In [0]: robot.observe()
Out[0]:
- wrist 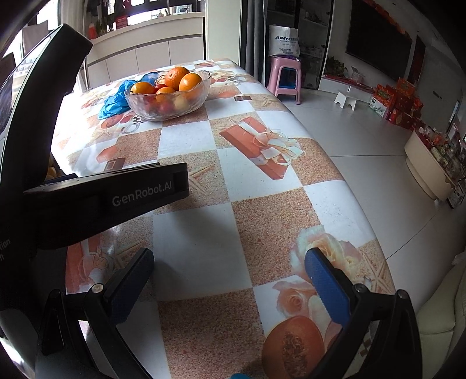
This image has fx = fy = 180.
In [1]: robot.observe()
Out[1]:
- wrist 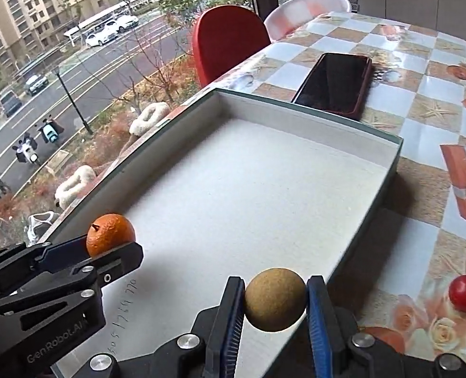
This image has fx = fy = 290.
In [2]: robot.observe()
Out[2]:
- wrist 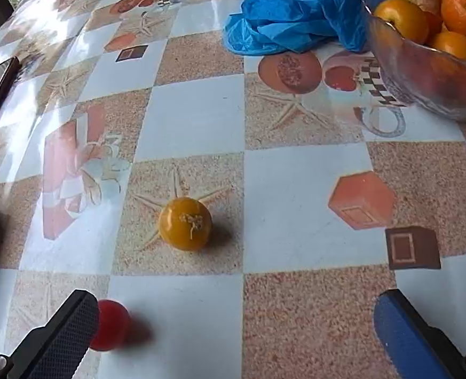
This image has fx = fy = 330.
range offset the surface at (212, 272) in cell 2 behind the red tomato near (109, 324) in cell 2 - 0.022 m
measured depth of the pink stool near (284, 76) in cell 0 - 1.302 m
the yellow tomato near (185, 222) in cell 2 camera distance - 0.132 m
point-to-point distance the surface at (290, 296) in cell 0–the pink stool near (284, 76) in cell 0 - 1.754 m
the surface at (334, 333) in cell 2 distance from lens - 0.115 m
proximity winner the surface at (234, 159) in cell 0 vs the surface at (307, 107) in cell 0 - the surface at (234, 159) in cell 0
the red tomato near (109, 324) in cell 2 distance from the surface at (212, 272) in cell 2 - 0.050 m
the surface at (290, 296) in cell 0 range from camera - 0.097 m
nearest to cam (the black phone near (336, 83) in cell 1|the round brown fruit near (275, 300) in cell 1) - the round brown fruit
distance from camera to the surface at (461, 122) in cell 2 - 0.159 m
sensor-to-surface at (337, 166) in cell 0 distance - 0.995 m
